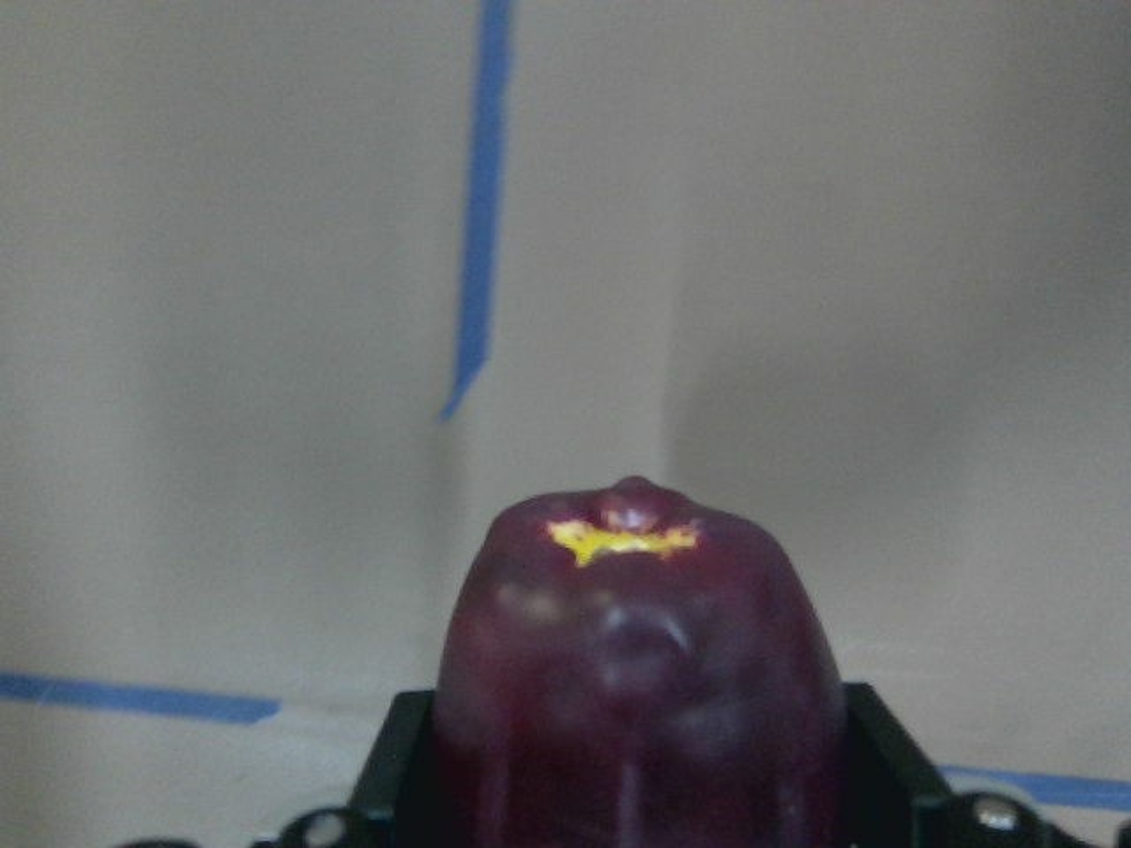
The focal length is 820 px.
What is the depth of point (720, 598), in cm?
17.0
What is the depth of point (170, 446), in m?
0.268
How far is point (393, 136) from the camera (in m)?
0.244
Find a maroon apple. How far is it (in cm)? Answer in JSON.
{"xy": [638, 689], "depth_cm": 16.0}
